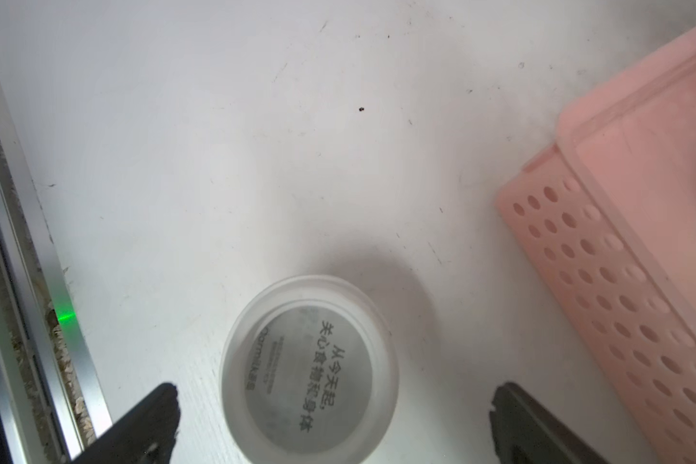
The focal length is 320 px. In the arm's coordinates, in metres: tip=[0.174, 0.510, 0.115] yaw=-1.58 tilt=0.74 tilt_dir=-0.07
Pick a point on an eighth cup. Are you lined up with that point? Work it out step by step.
Eighth cup: pixel (309, 378)
Spot straight below the gripper: (331, 381)
Gap right in the image ≈ -0.008 m
Gap up in the image ≈ 0.001 m
Image right, in the arm's axes = (cos(yaw), sin(yaw)) = (cos(-1.58), sin(-1.58)) = (-0.009, -1.000)
Image up, in the arm's axes = (-sin(yaw), cos(yaw)) = (1.000, -0.009)
Move = gap right × image right + gap up × image up = -0.008 × (-0.009, -1.000) + 0.001 × (1.000, -0.009) = (0.001, 0.008) m
Goal = tip + move = (0.174, 0.510) + (0.001, 0.008) = (0.175, 0.518) m
Distance to move = √(0.001² + 0.008²) = 0.008 m
Lined up (within 0.02 m)? 0.008 < 0.02, so yes
